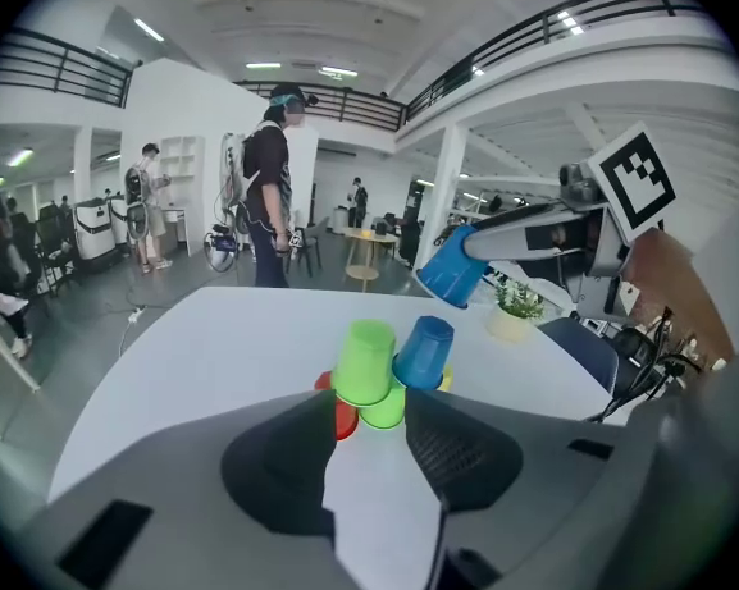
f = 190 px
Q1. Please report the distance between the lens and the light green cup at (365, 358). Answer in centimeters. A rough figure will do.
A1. 19 centimeters, roughly.

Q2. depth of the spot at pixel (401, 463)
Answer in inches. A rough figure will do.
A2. The camera is 8 inches from the spot at pixel (401, 463).

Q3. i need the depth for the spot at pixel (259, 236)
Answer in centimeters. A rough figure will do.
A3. 108 centimeters from the camera.

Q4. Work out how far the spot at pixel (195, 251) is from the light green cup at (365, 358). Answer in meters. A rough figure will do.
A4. The distance is about 4.59 meters.

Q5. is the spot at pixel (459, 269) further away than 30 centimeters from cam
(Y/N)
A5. N

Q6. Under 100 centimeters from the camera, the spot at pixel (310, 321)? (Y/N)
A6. Y

